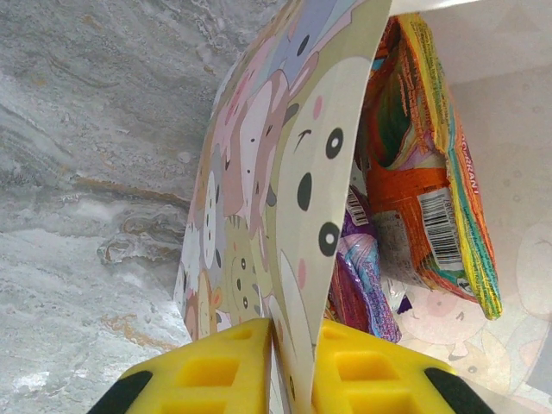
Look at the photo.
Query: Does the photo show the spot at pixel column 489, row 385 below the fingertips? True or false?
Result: True.
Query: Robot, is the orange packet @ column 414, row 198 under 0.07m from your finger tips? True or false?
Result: false
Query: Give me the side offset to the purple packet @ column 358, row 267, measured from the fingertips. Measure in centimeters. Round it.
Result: For the purple packet @ column 358, row 267: 4cm right.
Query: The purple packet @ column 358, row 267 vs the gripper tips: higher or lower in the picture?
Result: The purple packet @ column 358, row 267 is higher in the picture.
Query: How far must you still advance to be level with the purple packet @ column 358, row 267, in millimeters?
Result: The purple packet @ column 358, row 267: 67mm.
